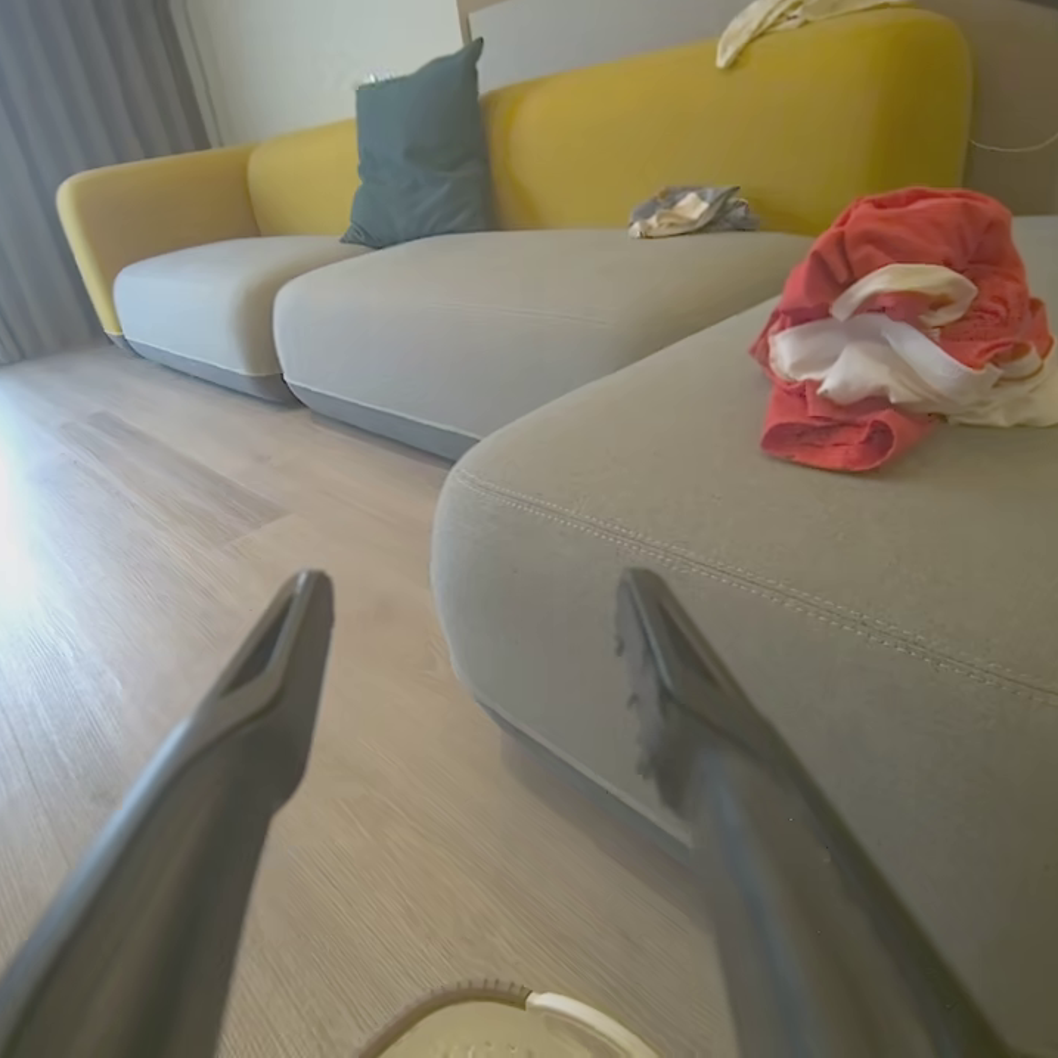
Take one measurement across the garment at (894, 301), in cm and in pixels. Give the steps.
Physical size ≈ 15.0 cm
Endpoints: (870, 198), (926, 431)
Apparent size = √((926 - 870)² + (431 - 198)²) = 240 px
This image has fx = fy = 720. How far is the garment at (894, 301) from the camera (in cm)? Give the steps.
Distance = focal length × physical size / apparent size = 720 × 15.0 / 240 = 45.0 cm
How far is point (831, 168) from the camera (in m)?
1.136
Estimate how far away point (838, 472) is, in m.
0.441
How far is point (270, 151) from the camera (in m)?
2.403
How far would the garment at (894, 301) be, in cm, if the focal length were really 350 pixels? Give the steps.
Distance = focal length × physical size / apparent size = 350 × 15.0 / 240 = 21.9 cm
